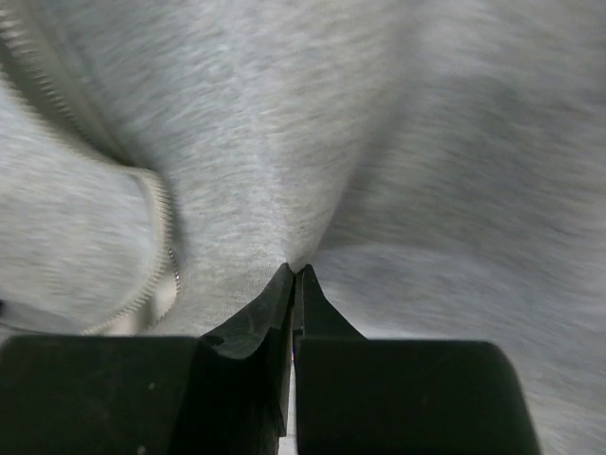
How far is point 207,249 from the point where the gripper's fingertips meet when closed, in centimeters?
3.8

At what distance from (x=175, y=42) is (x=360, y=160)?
0.07 meters

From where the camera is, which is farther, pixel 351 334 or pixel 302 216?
pixel 302 216

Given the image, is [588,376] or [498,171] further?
[588,376]

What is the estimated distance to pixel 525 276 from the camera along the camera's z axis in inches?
5.23

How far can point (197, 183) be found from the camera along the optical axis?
139 mm

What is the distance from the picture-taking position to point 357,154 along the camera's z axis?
0.12 meters

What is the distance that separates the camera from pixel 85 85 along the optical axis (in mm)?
132

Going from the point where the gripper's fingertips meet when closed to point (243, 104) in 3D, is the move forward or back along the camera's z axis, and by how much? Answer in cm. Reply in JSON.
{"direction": "back", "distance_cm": 2.9}

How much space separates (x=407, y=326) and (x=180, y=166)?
0.357ft

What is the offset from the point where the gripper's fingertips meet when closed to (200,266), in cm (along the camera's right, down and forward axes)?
(-4.2, -0.1, 1.0)

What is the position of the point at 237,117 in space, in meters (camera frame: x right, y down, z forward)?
(-0.025, -0.036, 0.123)

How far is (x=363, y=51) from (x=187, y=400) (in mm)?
103

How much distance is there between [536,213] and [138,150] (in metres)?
0.14

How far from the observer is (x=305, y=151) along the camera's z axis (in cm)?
12.1

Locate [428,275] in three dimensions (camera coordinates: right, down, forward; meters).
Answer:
(0.045, 0.019, 0.142)

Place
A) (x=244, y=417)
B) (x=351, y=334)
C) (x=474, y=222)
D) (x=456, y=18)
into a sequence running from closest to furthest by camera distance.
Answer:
(x=244, y=417) → (x=351, y=334) → (x=456, y=18) → (x=474, y=222)

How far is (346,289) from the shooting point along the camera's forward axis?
0.493 ft

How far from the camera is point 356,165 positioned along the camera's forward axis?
12.5 cm

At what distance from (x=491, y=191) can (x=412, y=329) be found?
6.4 cm

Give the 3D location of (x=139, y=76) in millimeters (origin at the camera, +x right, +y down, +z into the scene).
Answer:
(-58, -50, 125)

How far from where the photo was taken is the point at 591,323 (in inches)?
5.44

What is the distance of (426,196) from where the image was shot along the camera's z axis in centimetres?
12.8

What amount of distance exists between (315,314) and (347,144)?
0.186 feet

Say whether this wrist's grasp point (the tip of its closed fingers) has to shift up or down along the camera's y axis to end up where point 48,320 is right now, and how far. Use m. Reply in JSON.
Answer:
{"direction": "down", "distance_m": 0.032}

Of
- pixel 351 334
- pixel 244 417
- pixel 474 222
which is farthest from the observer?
pixel 474 222

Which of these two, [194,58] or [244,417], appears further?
[194,58]
